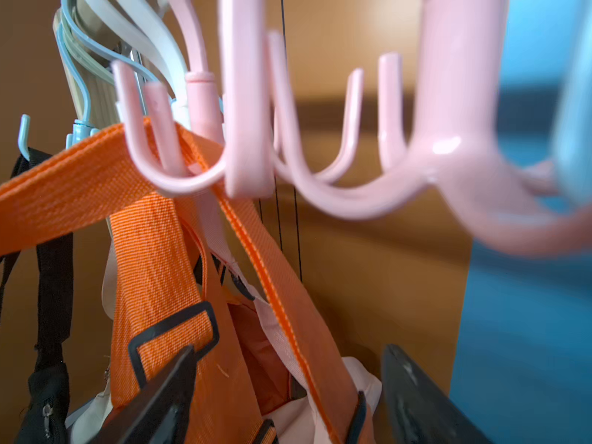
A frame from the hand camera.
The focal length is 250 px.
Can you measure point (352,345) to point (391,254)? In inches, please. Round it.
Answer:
6
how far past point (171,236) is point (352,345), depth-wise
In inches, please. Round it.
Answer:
9
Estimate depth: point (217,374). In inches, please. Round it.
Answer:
7
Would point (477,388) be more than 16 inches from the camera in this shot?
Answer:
No.
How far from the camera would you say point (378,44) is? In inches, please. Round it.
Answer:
9
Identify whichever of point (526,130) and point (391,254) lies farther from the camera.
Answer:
point (391,254)
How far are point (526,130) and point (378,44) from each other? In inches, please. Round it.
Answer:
6
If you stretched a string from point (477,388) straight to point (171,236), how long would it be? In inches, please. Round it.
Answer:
13
